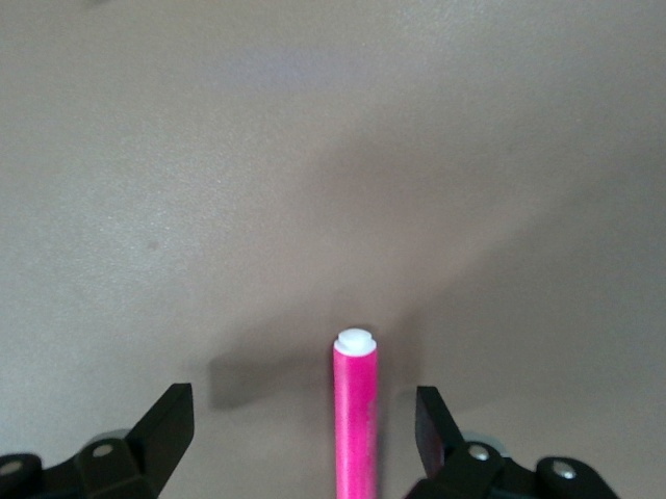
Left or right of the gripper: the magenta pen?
right

